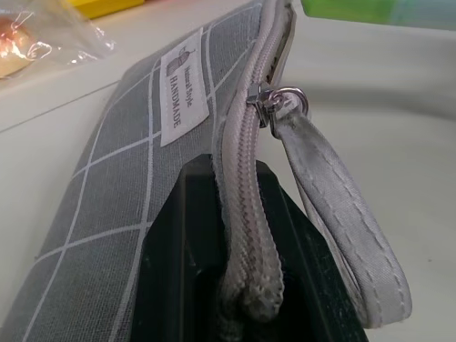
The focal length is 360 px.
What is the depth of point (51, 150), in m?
0.210
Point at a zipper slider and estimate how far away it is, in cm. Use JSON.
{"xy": [268, 99], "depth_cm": 8.7}
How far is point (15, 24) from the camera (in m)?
0.298
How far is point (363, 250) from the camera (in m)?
0.071
